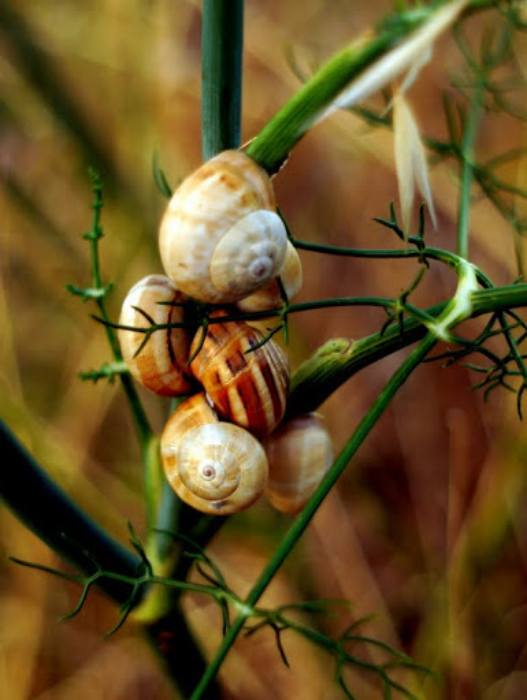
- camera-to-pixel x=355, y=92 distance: 0.109 metres
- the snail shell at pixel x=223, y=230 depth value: 0.122 metres
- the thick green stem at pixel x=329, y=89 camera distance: 0.110 metres
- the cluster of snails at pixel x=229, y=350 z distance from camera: 0.131 metres
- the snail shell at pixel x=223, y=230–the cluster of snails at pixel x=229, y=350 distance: 0.015 metres
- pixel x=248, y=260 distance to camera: 0.120 metres
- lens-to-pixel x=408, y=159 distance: 0.118 metres
